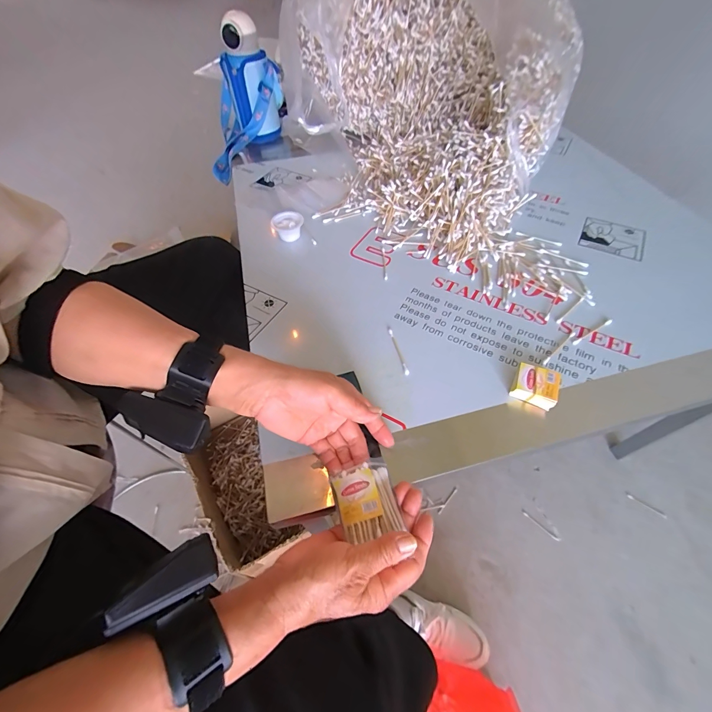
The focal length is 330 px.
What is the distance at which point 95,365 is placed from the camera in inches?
10.61

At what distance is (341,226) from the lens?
598 mm

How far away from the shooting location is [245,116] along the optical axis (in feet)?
2.480

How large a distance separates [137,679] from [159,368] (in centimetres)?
20.2

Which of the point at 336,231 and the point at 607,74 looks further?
the point at 607,74

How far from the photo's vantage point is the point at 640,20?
0.580 m

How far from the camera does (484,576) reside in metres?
0.678

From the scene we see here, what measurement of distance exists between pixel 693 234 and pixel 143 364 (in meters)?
1.141

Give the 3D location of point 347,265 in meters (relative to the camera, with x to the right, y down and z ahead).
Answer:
(-0.014, -0.147, 0.539)

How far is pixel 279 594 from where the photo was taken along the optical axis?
0.805ft

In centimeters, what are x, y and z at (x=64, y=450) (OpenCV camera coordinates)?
(-23.0, 7.4, 26.3)

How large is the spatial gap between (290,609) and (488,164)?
2.103 ft

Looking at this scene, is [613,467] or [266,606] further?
[613,467]

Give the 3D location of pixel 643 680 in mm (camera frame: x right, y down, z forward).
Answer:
(501, 564, 580)

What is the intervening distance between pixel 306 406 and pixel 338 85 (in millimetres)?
657

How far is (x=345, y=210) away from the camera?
61.3 cm

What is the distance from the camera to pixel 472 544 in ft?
2.327

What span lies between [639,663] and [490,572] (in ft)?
0.875

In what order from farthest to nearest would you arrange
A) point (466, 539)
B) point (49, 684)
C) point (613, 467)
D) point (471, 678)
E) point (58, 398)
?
point (613, 467)
point (466, 539)
point (471, 678)
point (58, 398)
point (49, 684)

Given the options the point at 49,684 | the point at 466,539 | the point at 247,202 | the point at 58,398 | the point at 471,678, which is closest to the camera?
the point at 49,684

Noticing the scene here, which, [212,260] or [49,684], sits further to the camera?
[212,260]

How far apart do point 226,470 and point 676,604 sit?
93.7 centimetres

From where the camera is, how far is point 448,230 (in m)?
0.545
